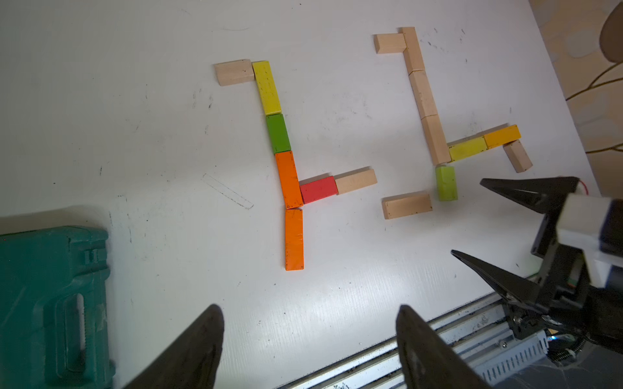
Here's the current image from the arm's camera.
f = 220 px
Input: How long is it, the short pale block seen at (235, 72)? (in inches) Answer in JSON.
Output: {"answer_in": 2.4}
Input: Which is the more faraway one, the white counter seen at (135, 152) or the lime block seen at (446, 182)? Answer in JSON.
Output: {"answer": "lime block"}
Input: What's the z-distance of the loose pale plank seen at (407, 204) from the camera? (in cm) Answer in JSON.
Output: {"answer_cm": 38.1}
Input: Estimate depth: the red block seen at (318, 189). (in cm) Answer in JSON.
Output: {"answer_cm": 35.7}
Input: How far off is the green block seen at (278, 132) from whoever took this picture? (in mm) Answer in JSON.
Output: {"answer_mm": 361}
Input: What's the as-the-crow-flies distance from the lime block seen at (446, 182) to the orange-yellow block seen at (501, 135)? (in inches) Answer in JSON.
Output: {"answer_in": 6.5}
